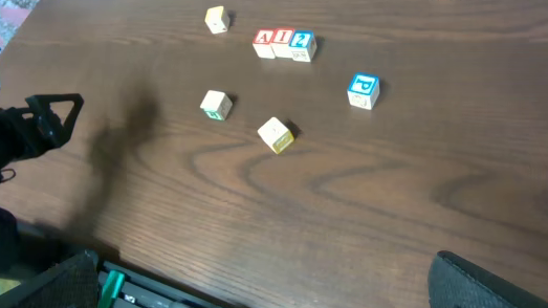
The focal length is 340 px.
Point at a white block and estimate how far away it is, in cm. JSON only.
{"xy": [217, 20], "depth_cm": 57.4}
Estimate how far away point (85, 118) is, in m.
0.627
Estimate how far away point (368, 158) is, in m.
0.405
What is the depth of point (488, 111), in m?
0.380
